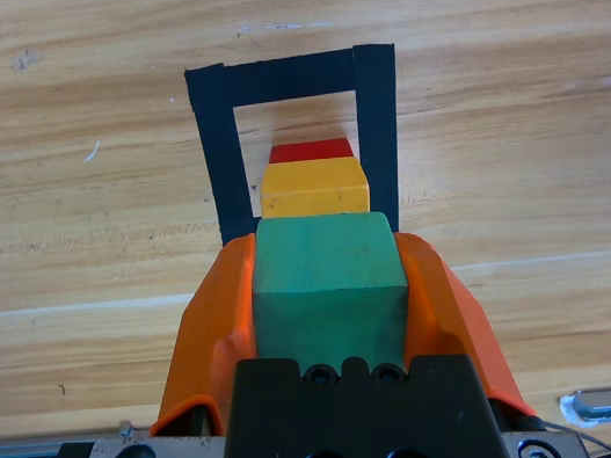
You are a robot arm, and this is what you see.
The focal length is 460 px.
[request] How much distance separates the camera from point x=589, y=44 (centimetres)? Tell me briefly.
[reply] Along the camera's viewing axis, point x=589, y=44 is 21.8 cm out.
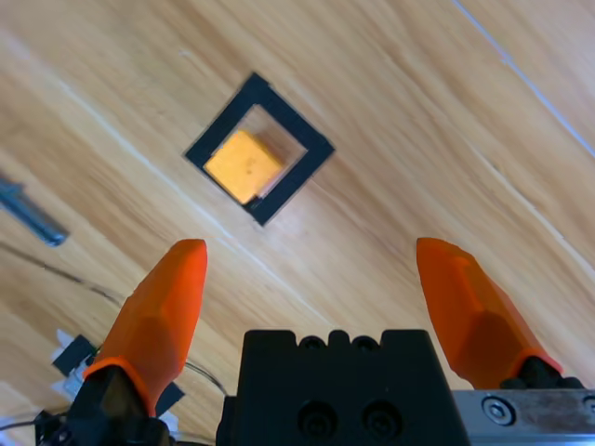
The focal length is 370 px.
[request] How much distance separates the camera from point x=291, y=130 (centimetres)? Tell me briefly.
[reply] Along the camera's viewing axis, point x=291, y=130 is 33.4 cm out.
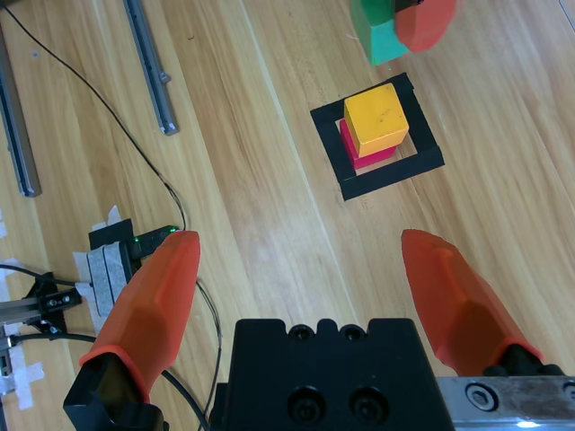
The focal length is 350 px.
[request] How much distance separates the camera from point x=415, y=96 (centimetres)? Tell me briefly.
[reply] Along the camera's viewing axis, point x=415, y=96 is 34.8 cm out.
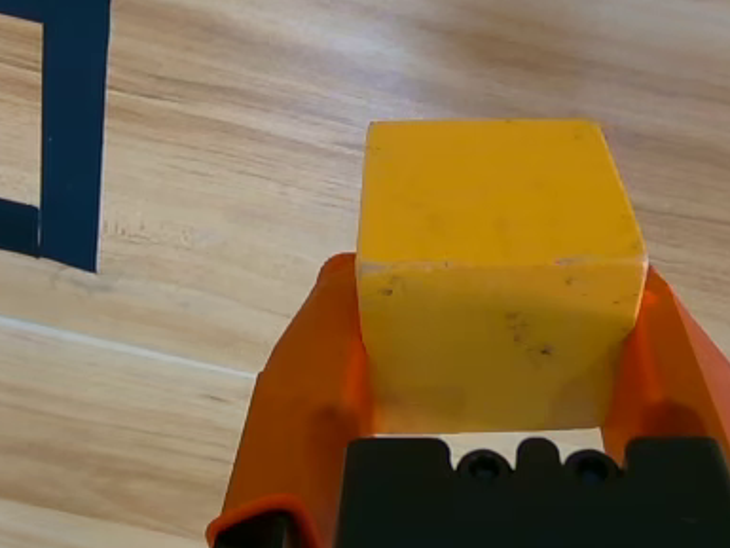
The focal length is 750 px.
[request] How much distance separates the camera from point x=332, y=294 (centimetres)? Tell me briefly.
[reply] Along the camera's viewing axis, point x=332, y=294 is 12.7 cm out.
